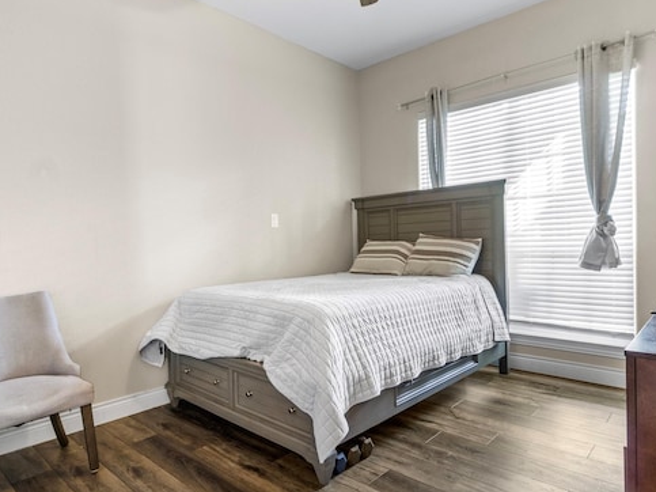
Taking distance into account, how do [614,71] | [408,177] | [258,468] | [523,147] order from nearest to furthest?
[258,468] < [614,71] < [523,147] < [408,177]

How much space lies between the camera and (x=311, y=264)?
12.5ft

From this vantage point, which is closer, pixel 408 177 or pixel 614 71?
pixel 614 71

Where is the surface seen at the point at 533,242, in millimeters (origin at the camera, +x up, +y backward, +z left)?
(25, -3136, -1580)

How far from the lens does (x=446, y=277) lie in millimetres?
2896

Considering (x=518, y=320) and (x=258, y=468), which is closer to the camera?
(x=258, y=468)

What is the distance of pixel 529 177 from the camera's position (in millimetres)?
3138

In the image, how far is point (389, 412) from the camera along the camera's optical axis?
2.10 metres

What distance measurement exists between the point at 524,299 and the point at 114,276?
2.91 metres

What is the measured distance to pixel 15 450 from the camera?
2.22m

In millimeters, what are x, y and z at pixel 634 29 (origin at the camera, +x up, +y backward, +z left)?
(1401, -2620, -1989)

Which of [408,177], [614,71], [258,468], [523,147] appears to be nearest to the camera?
[258,468]

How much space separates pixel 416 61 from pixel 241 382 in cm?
314

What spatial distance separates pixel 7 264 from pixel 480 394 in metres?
2.85

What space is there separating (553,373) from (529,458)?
132 centimetres

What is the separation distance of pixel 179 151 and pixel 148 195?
1.24ft

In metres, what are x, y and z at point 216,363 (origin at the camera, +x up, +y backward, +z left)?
(-0.65, -2.33, 0.61)

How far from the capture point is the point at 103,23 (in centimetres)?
259

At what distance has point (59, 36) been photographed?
242 cm

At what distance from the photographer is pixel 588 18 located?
2.80 metres

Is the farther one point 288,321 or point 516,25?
point 516,25

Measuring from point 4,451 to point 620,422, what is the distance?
128 inches

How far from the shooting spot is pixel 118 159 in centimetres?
263
